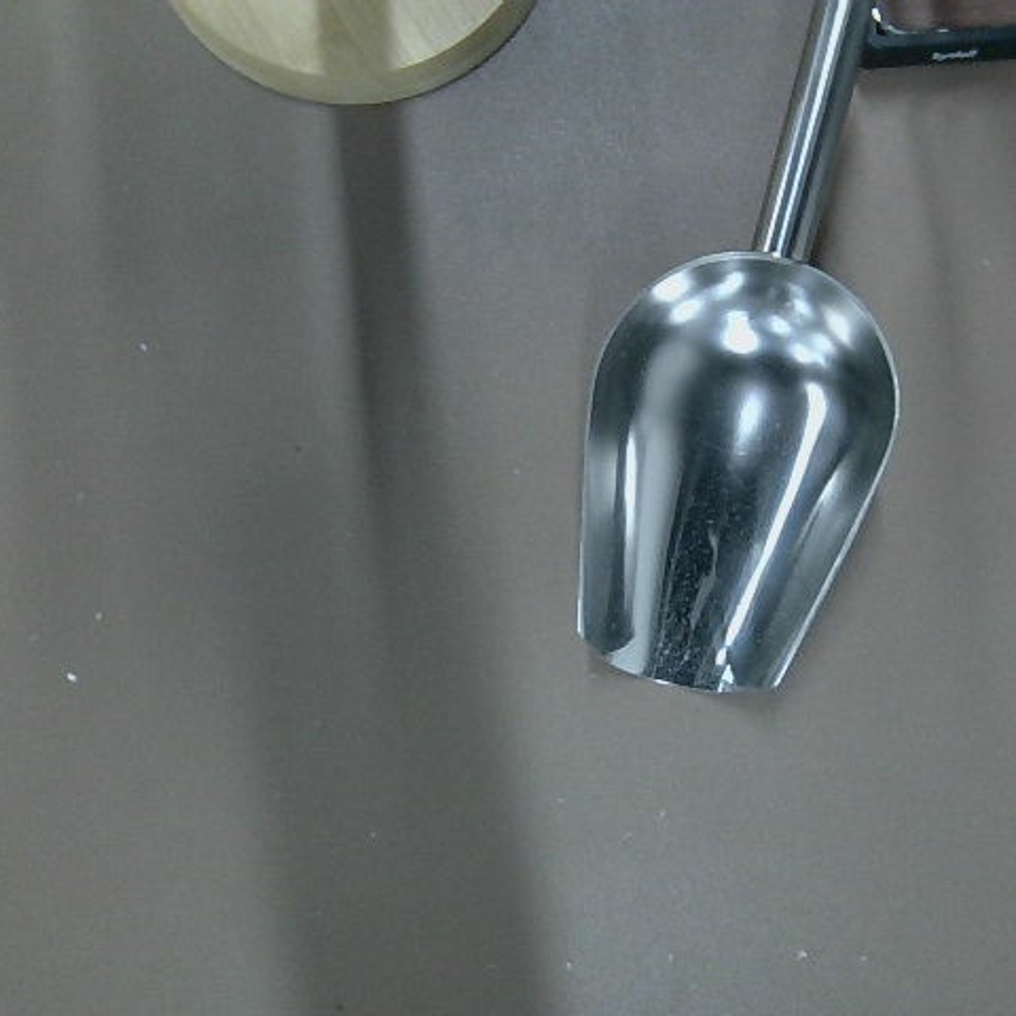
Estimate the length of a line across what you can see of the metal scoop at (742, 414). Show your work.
Physical size ≈ 18.8 cm
Opposite edges: (704, 688), (786, 112)
Size in the image = √((786 − 704)² + (688 − 112)²) = 582 px
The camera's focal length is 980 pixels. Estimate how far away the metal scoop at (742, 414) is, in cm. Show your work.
Distance from the camera = focal length × physical size ÷ size in the image = 980 × 18.8 ÷ 582 = 31.7 cm
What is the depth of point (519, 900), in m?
0.344
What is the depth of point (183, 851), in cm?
34.4
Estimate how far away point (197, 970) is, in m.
0.343
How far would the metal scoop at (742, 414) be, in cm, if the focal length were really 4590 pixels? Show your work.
Distance from the camera = focal length × physical size ÷ size in the image = 4590 × 18.8 ÷ 582 = 148.3 cm
